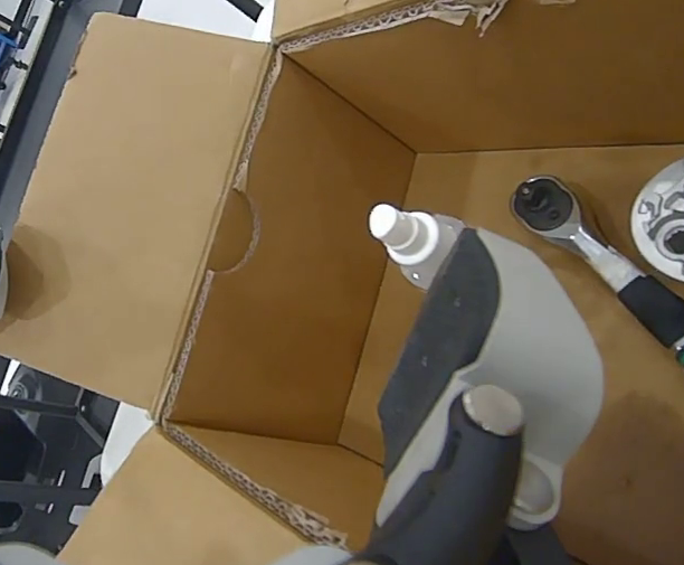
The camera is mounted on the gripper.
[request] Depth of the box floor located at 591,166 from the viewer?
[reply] 347 mm
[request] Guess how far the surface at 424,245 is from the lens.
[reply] 256 mm
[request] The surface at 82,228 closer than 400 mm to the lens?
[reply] yep
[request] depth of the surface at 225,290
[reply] 307 mm
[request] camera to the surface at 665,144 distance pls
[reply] 325 mm
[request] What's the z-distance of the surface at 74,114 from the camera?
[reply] 278 mm
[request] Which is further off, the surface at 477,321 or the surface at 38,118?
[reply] the surface at 38,118
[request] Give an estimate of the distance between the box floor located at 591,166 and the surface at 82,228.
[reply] 296 mm
